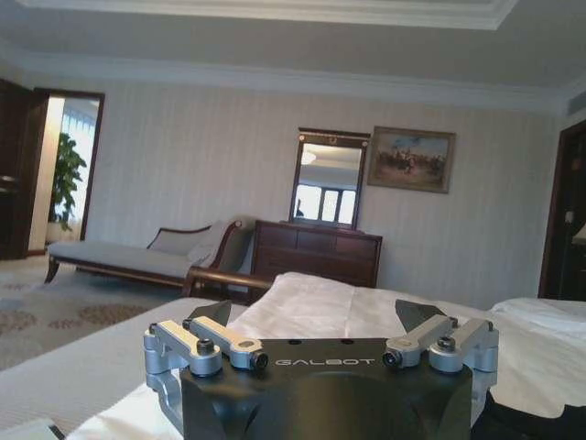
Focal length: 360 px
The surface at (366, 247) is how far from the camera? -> ~3184 mm
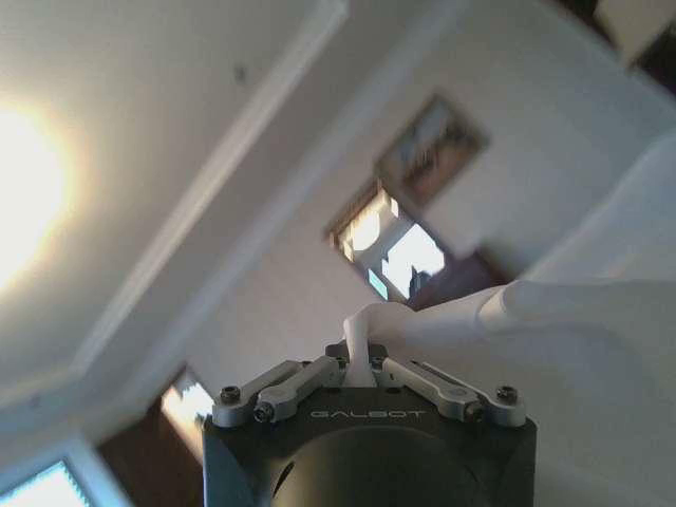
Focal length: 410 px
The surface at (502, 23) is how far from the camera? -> ~2781 mm
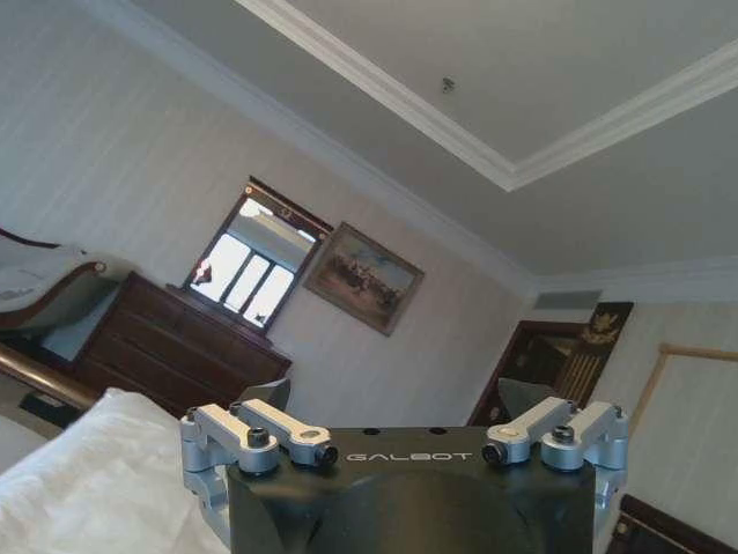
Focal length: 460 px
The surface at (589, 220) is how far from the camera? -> ~2683 mm
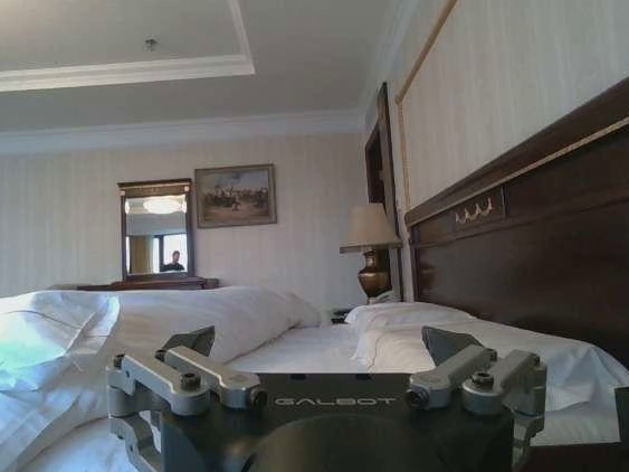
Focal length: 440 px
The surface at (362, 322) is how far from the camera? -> ~2031 mm
